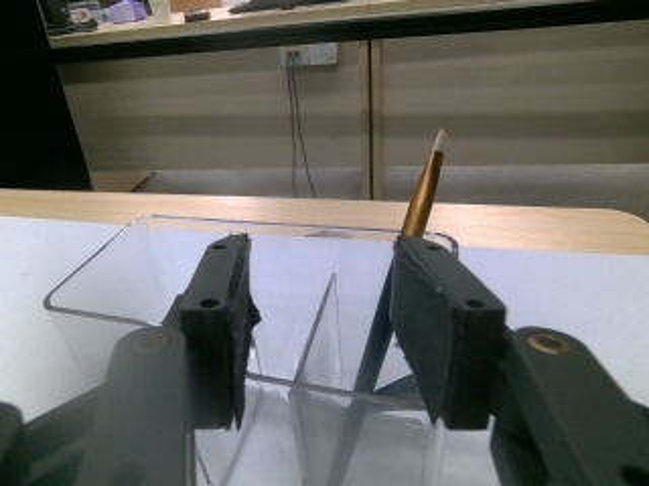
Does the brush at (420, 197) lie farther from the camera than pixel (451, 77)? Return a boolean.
false
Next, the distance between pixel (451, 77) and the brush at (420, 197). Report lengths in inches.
51.4 inches
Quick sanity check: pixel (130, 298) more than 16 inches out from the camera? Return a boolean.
false
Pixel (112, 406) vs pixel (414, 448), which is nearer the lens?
pixel (112, 406)
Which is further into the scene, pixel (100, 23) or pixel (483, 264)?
pixel (100, 23)
